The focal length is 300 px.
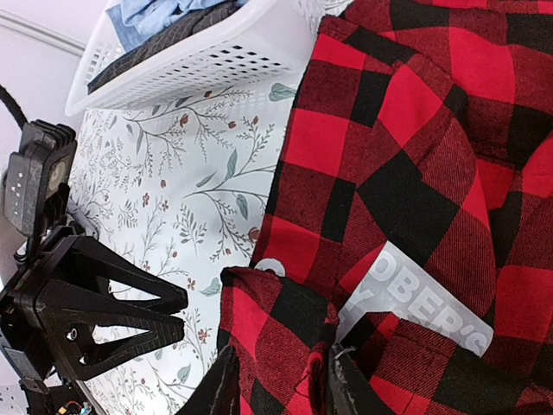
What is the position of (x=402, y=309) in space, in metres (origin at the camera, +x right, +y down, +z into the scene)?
(0.061, 0.050, 0.130)

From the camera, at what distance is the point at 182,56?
0.148 metres

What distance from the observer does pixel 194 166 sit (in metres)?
0.283

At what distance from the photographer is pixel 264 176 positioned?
0.759 ft

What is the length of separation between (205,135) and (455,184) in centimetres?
23.3

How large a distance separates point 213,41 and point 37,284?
0.156 m

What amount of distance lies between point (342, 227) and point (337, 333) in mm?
61

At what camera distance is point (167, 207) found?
0.300 metres

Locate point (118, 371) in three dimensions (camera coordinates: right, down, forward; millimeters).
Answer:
(-228, 236, 334)

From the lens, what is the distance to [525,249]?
0.365 ft

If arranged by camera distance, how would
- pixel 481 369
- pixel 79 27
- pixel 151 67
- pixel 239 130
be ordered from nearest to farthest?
1. pixel 481 369
2. pixel 151 67
3. pixel 239 130
4. pixel 79 27

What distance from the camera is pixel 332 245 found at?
17.5cm

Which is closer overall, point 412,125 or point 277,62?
point 412,125

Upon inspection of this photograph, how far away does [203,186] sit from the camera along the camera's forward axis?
0.271 m

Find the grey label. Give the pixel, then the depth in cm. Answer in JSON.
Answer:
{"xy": [416, 303], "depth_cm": 12.5}

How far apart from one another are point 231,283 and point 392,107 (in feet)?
0.501

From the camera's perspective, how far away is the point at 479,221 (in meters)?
0.109

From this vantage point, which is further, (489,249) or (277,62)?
(277,62)
